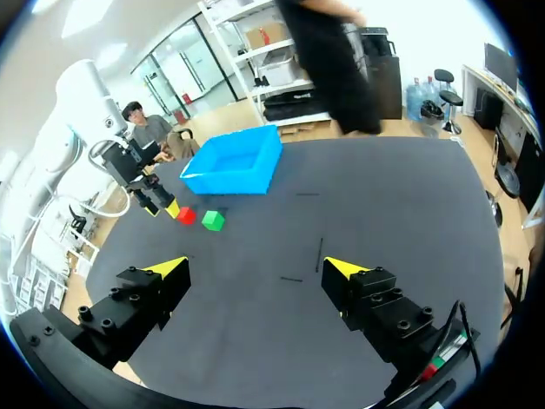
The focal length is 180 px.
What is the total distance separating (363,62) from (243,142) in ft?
5.646

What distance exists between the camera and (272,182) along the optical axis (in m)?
0.403

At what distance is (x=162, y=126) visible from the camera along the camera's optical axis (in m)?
1.464

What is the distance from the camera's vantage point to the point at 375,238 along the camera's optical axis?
249mm

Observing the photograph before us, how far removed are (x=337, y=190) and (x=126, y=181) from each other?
1.297ft

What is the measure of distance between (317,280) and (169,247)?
0.343 meters

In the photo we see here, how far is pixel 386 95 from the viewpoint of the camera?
1.286m

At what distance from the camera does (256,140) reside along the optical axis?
0.460 m

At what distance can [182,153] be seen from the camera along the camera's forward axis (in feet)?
4.576

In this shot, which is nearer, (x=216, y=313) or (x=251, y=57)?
(x=216, y=313)

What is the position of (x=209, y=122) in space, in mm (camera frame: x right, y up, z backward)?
(-1125, 1484, -2975)

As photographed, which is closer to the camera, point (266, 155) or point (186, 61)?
point (266, 155)

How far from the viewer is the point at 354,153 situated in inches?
14.72

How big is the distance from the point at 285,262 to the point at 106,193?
11.555 feet

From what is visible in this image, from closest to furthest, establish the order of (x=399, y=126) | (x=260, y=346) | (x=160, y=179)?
(x=260, y=346), (x=160, y=179), (x=399, y=126)

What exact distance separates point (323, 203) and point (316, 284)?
145 millimetres

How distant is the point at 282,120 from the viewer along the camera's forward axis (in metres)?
1.786

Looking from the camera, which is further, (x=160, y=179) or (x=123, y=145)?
(x=160, y=179)

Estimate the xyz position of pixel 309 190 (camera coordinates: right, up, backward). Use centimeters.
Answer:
(7.3, 2.7, -35.4)

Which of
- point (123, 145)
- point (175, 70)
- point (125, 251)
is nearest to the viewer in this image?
point (123, 145)

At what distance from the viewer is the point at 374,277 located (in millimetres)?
73

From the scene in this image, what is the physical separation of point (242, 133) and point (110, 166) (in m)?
0.330

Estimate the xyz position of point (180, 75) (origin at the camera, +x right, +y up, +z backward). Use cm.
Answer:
(-198.8, 282.2, -292.9)
